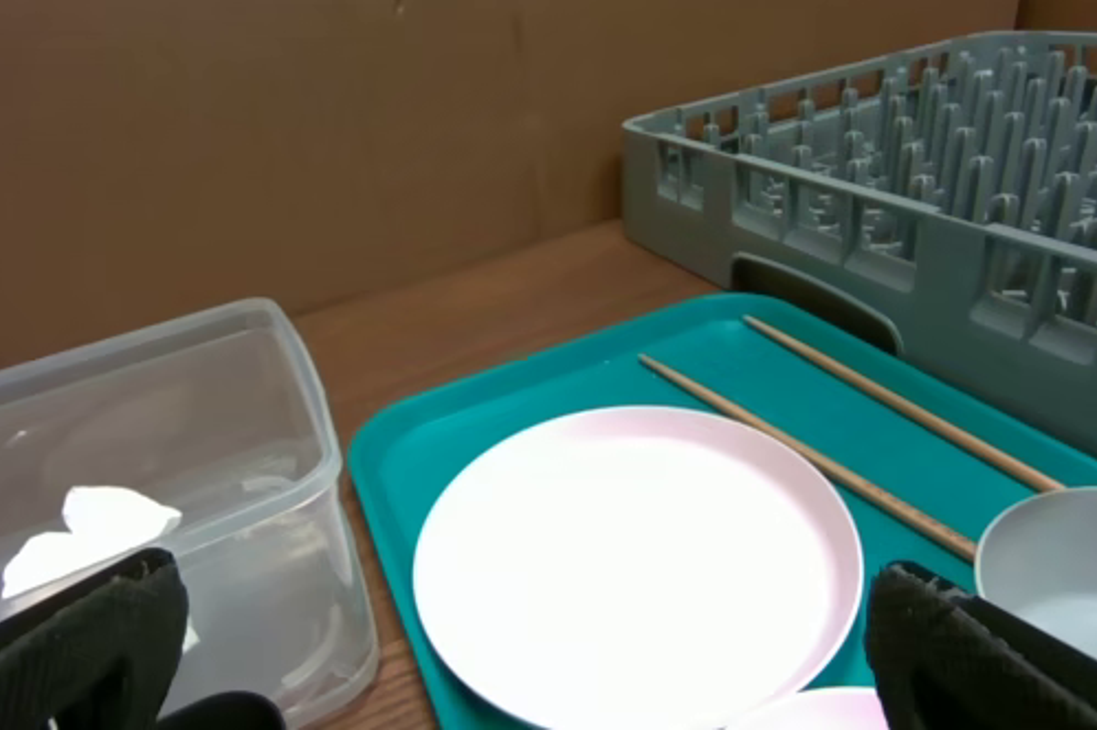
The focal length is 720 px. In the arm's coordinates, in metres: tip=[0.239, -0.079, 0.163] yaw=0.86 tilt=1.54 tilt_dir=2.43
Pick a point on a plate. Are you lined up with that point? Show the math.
Plate: at (638, 579)
Going straight down, the gripper lands: below the image
Error right in the image ≈ 0.026 m
Error up in the image ≈ 0.153 m
Image right, in the arm's axes = (cos(yaw), sin(yaw)) = (cos(0.86), sin(0.86)) = (0.652, 0.758)
Image up, in the arm's axes = (-sin(yaw), cos(yaw)) = (-0.758, 0.652)
Move = error right * image right + error up * image up = 0.026 * (0.652, 0.758) + 0.153 * (-0.758, 0.652) = (-0.099, 0.119) m
New position = tip + move = (0.239, -0.079) + (-0.099, 0.119) = (0.140, 0.040) m
Length of the move = sqrt((-0.099)^2 + 0.119^2) = 0.155 m
Lined up (within 0.02 m)? 0.155 >= 0.02, so no
